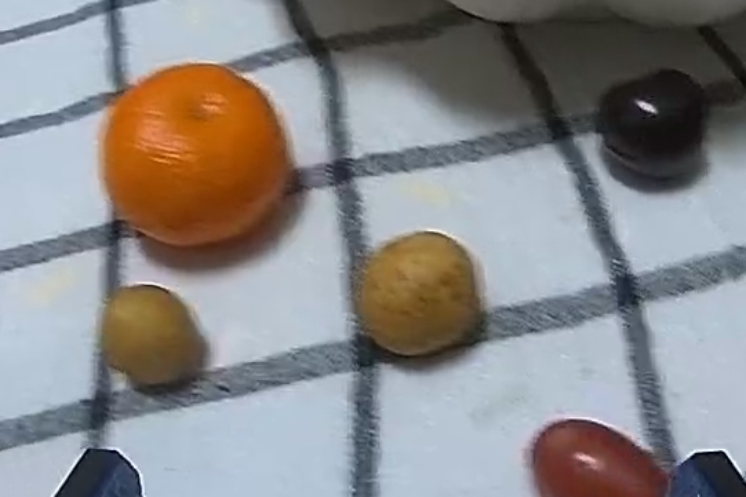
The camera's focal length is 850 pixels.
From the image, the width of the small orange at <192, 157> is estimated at 45 millimeters.
